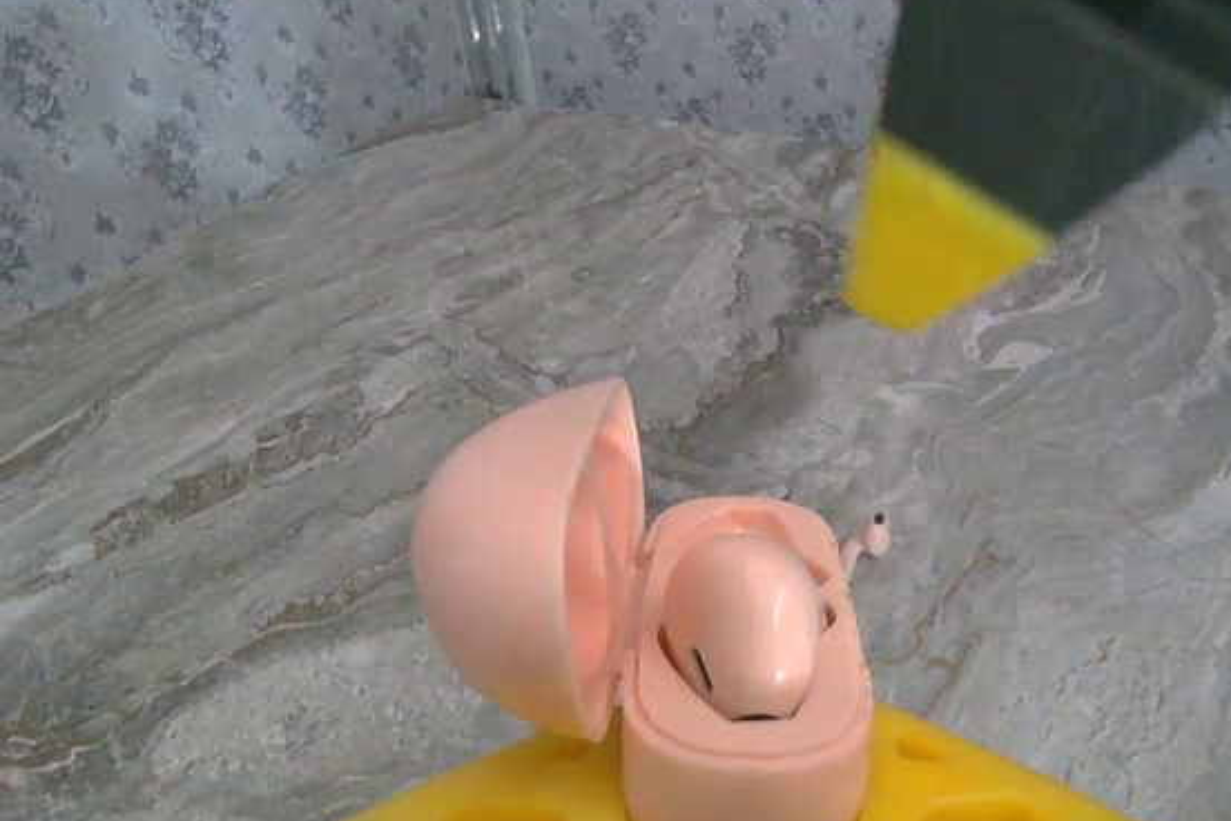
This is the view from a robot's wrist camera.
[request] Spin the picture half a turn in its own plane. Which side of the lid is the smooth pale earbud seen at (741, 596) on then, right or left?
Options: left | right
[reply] left
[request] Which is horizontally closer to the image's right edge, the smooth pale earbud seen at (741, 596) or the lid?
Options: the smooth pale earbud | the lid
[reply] the smooth pale earbud
